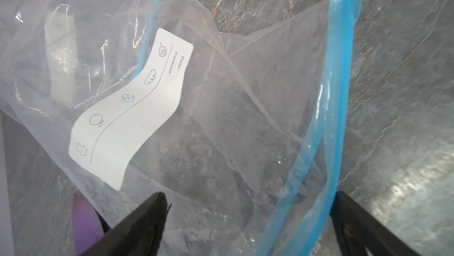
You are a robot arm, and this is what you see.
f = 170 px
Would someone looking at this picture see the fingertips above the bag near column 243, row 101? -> no
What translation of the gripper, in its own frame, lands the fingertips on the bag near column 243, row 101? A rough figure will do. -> 0 centimetres left, 2 centimetres up, 9 centimetres forward
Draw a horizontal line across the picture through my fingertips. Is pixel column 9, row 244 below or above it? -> below
